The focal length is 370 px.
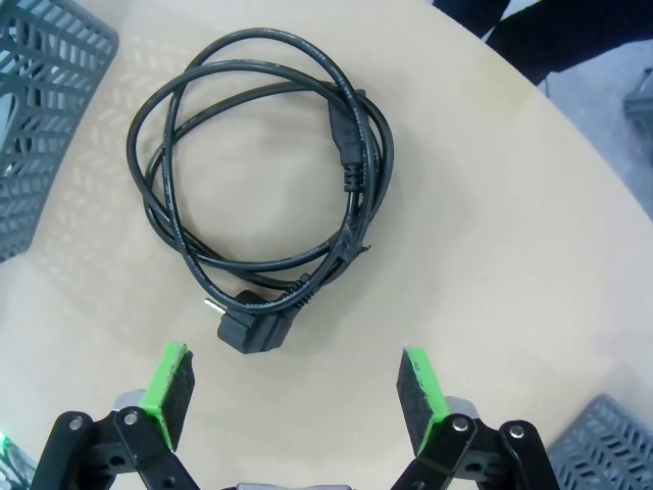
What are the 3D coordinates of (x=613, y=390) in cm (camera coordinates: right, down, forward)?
(27.0, 12.9, 25.7)

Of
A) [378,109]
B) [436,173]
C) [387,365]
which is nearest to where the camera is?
[378,109]

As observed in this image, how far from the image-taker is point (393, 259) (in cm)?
23.7

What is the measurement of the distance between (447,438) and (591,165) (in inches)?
9.31

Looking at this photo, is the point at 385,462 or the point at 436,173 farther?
the point at 385,462

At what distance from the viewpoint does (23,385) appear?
10.83 inches

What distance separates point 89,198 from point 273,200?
142 mm

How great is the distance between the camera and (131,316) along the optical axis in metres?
0.251

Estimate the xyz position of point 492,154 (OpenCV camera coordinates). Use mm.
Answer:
(108, -65, 220)

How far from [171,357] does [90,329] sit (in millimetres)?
188

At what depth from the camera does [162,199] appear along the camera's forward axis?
232 millimetres

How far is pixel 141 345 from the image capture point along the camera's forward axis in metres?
0.256

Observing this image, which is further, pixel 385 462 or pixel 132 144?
pixel 385 462

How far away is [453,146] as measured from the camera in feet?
0.723

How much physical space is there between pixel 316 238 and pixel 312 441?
16.2cm

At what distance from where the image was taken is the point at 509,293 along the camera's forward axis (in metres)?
0.240

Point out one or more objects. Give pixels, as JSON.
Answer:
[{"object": "cable", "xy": [266, 195]}]

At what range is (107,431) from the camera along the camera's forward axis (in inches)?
3.51
